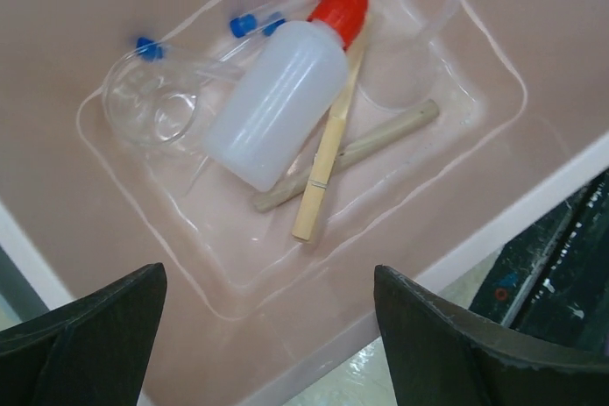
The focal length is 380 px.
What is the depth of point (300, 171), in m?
0.282
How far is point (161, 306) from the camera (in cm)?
14.4
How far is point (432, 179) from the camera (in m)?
0.287
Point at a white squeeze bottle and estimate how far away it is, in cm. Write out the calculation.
Pixel: (292, 83)
Edge pixels: (257, 57), (328, 106)
Size in pixels = √((328 - 257)² + (106 - 57)²) = 86 px
Real size ≈ 5.5 cm
Depth = focal length × real size / size in pixels = 380 × 5.5 / 86 = 24.3 cm
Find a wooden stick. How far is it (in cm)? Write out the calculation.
Pixel: (325, 157)
Edge pixels: (300, 240), (367, 22)
Size in pixels = √((367 - 300)² + (240 - 22)²) = 228 px
Real size ≈ 16.8 cm
Depth = focal length × real size / size in pixels = 380 × 16.8 / 228 = 28.0 cm
